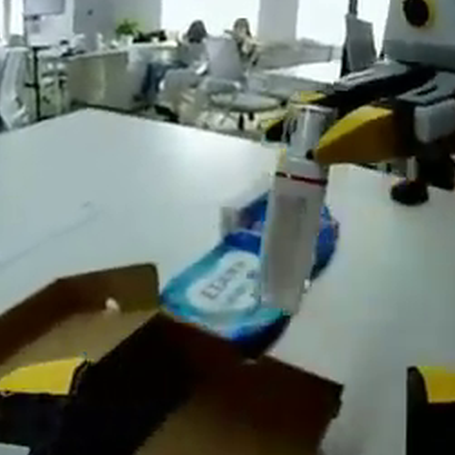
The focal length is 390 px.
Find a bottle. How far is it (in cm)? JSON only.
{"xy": [301, 180], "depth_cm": 20.2}
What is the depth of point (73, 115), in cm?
114.8
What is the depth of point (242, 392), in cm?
27.8
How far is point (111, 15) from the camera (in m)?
5.12
